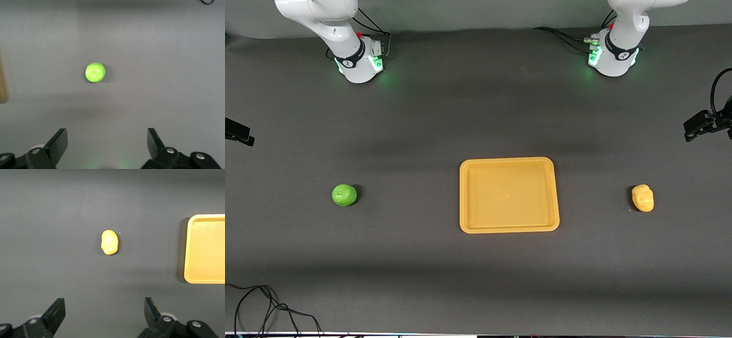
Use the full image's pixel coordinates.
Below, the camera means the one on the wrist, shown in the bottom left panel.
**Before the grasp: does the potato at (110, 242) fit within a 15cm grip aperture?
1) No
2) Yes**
2

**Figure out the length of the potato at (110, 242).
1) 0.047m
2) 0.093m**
2

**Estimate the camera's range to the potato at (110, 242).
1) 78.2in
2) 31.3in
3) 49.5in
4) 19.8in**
4

